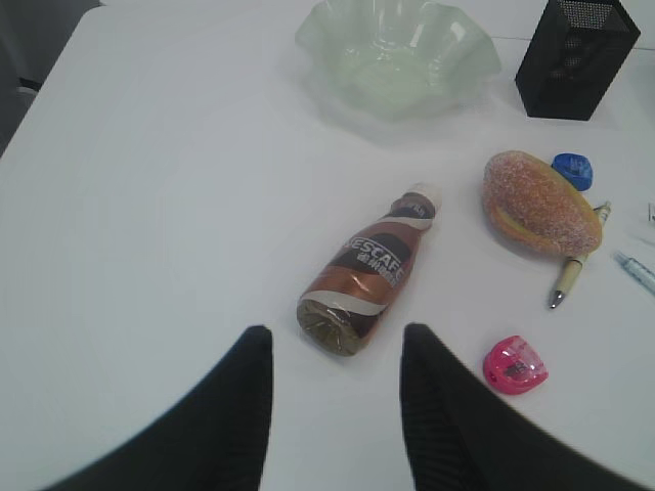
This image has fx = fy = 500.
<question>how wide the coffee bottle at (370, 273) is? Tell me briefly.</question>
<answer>Best guess: 55 mm.</answer>
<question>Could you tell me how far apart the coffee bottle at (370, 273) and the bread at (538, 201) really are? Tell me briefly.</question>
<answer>~161 mm</answer>
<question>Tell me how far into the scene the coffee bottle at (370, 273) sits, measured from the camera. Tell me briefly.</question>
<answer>About 351 mm.</answer>
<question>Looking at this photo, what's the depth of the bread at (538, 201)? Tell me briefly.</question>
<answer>Roughly 409 mm.</answer>
